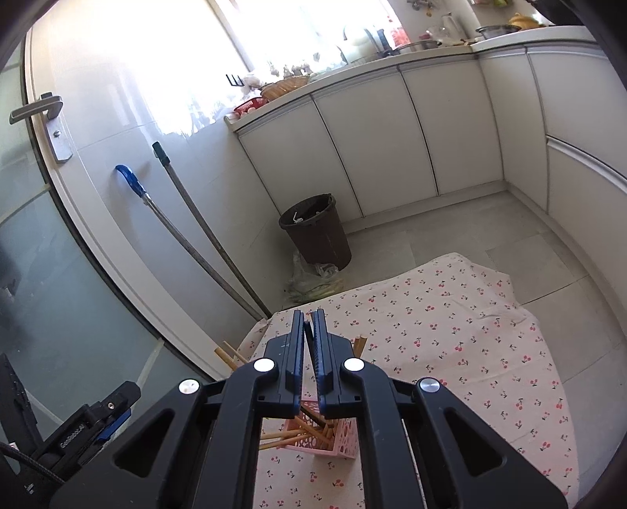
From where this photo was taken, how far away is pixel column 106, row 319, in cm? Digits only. 29.0
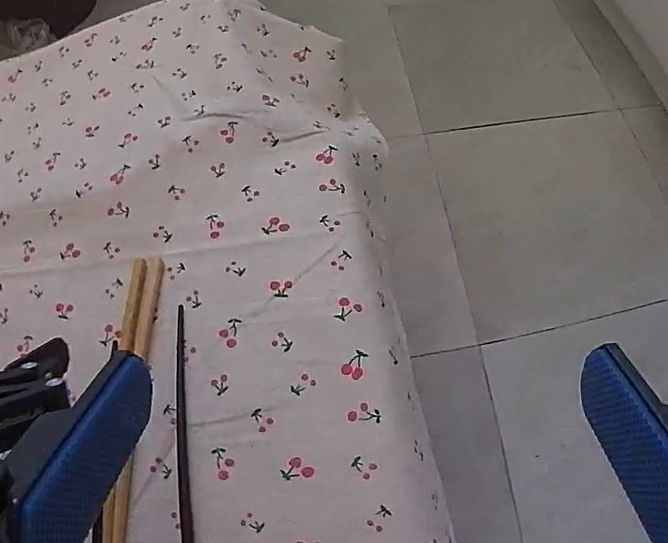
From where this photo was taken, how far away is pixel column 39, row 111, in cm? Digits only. 42.6
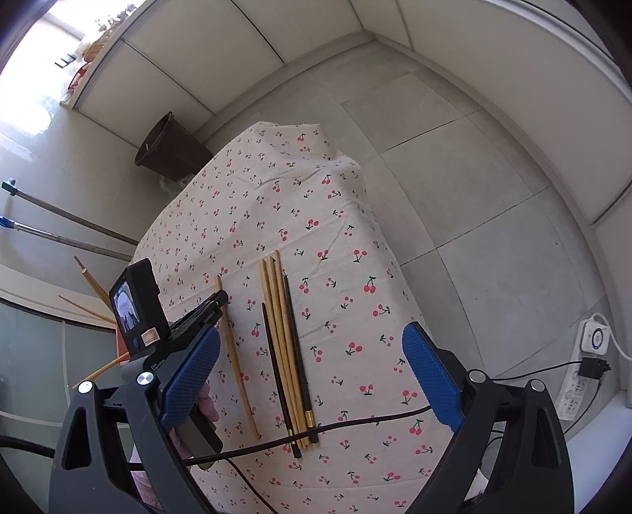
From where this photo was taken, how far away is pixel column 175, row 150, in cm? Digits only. 78.9
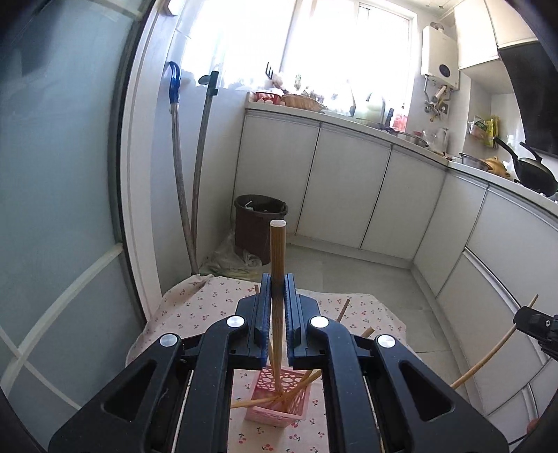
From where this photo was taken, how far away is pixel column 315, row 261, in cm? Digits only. 120.1
